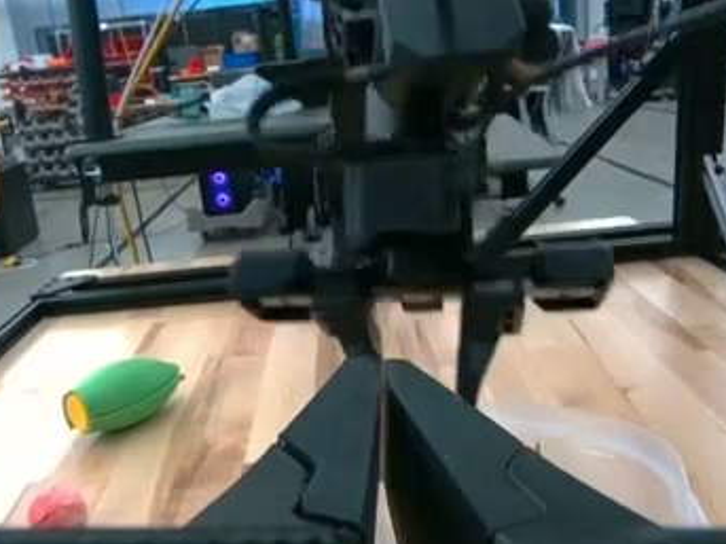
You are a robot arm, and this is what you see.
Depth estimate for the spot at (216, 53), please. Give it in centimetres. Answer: 410.8 cm
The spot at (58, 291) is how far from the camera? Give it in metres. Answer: 0.776 m
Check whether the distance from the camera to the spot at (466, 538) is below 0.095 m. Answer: yes
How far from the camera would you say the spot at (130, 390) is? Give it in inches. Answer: 19.3 in
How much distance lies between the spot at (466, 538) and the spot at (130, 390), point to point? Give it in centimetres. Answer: 46.7 cm
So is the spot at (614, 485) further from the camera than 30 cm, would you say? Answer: yes
